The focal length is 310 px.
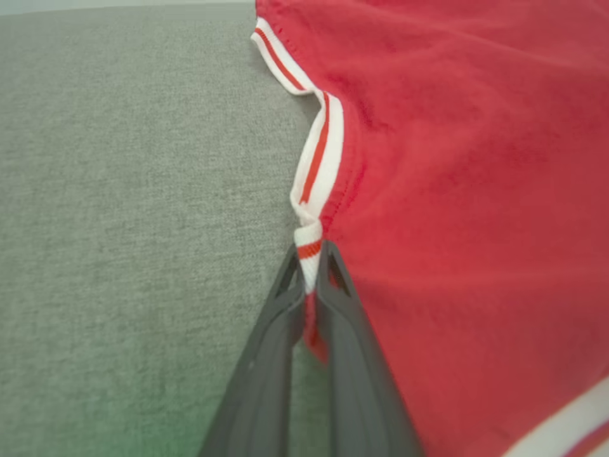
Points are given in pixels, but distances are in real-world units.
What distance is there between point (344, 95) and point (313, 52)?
38 mm

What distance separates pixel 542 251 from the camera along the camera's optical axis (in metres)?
0.113

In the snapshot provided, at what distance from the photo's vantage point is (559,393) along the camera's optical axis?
87 millimetres

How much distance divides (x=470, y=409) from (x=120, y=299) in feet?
0.377

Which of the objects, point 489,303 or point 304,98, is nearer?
point 489,303

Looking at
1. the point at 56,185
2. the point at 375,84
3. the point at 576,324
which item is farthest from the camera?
the point at 375,84

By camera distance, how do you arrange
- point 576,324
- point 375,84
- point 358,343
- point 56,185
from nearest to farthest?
point 358,343, point 576,324, point 56,185, point 375,84

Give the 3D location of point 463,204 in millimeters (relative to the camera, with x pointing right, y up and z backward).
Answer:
(65, 10, -123)

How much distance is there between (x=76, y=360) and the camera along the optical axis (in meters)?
0.088

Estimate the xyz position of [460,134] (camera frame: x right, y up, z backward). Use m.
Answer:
(0.069, 0.042, -0.135)

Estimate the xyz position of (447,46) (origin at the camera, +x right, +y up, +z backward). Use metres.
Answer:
(0.073, 0.093, -0.156)

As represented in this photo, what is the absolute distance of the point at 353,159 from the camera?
0.437 ft

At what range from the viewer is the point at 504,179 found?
0.129 metres

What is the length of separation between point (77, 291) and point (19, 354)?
0.024m

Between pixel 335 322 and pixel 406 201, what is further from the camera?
pixel 406 201

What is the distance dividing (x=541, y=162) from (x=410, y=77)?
0.072 meters

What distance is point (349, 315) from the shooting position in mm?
73

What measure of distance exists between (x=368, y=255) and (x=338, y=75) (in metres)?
0.103

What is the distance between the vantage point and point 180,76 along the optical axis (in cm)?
17.8

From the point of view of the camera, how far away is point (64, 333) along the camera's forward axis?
3.60 inches

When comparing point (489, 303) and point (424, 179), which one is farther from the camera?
point (424, 179)

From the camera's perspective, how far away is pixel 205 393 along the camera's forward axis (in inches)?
3.39

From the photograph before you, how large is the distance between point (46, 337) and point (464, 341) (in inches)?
5.17
